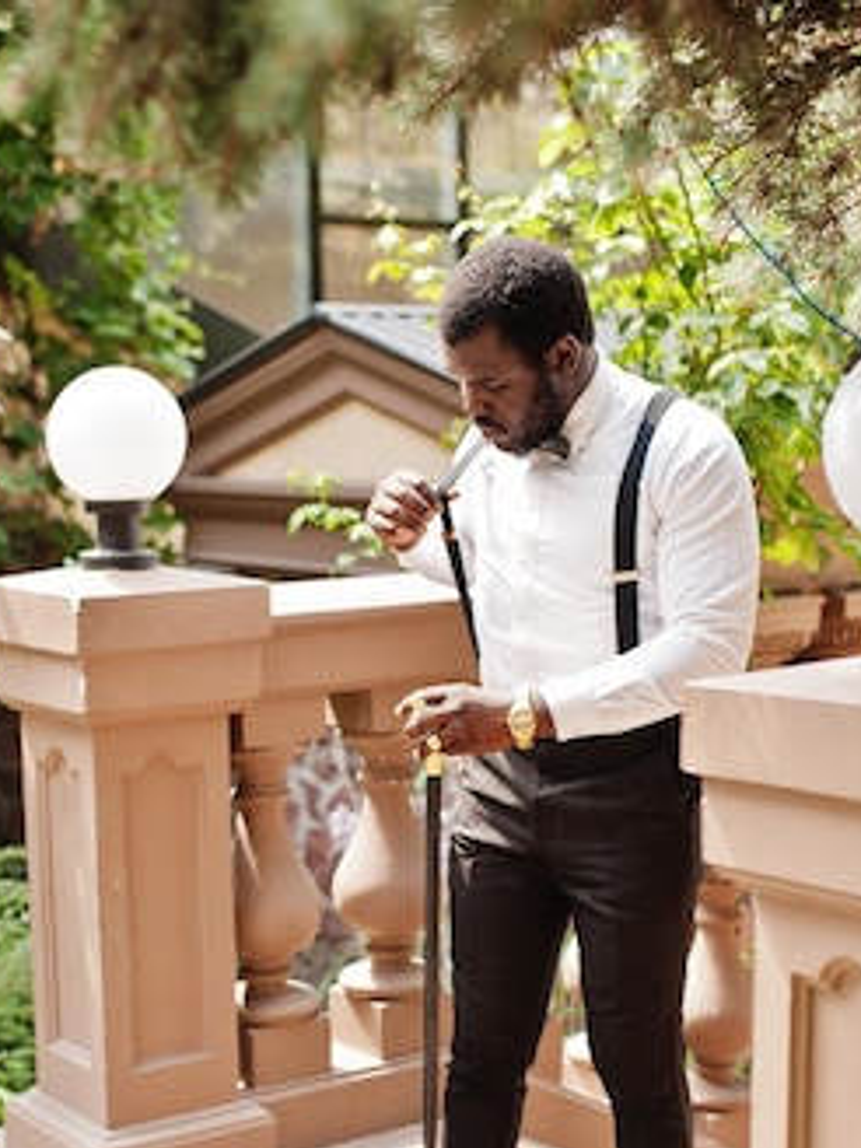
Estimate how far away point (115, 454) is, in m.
3.953
